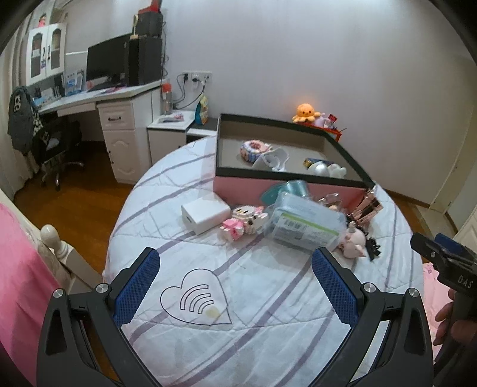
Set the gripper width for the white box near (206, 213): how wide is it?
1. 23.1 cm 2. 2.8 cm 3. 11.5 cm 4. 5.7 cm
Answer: 4.
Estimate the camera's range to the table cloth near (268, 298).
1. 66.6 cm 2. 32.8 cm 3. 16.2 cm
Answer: 3.
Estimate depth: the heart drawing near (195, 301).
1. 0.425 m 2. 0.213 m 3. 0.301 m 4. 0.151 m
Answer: 4.
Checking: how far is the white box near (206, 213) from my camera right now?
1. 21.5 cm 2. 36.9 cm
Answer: 1.
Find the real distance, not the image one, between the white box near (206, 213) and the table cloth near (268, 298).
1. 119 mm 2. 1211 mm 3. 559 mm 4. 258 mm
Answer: 1.
